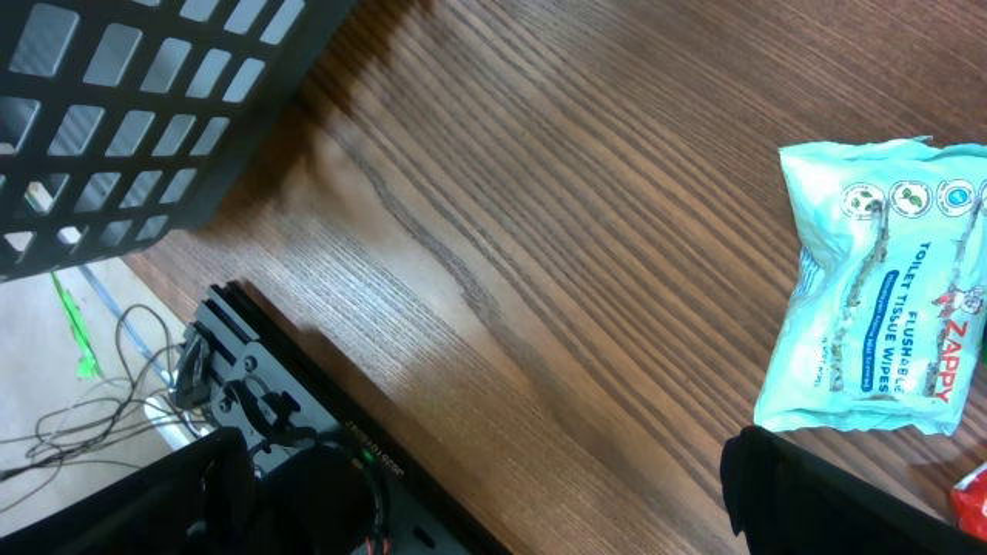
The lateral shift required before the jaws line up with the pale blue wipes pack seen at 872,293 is 5.7 inches to the right.
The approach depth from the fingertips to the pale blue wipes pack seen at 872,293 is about 3.8 inches.
